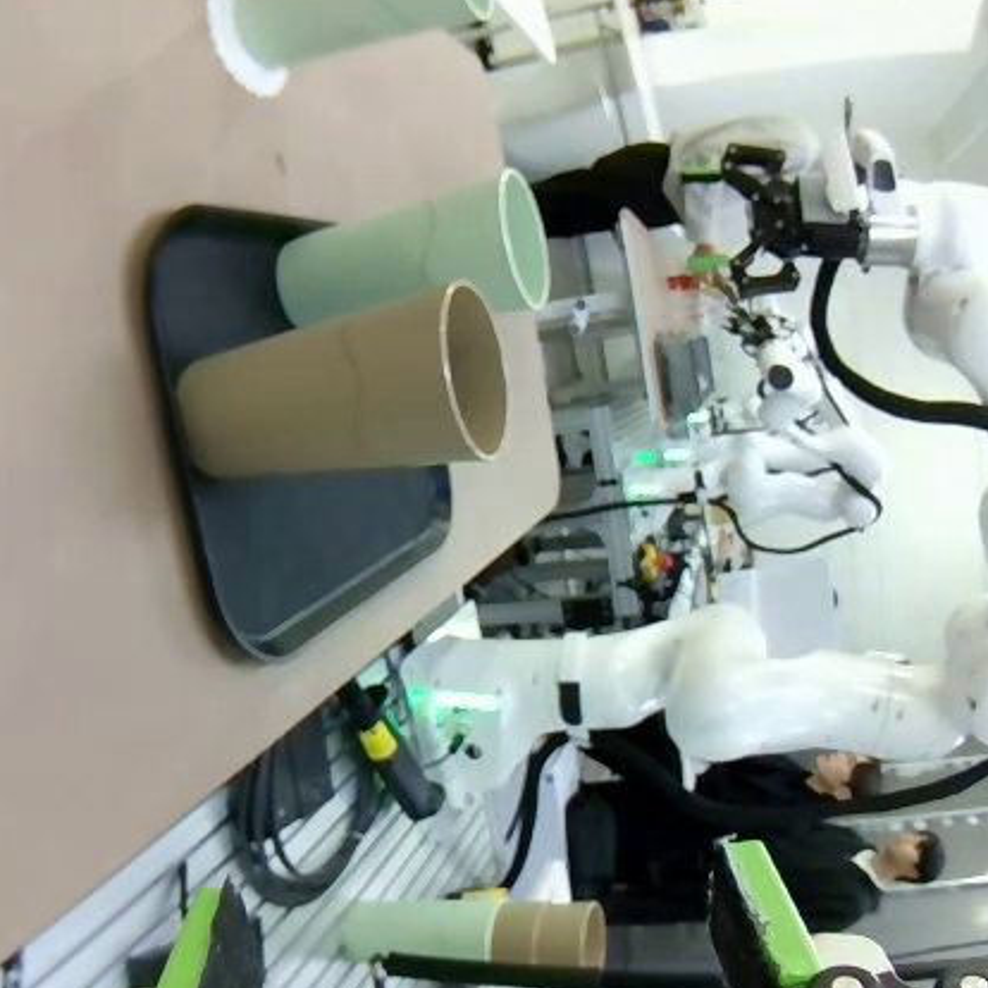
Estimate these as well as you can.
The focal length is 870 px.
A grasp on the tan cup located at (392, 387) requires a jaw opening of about 2.8 inches.
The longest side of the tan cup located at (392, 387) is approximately 6.5 inches.
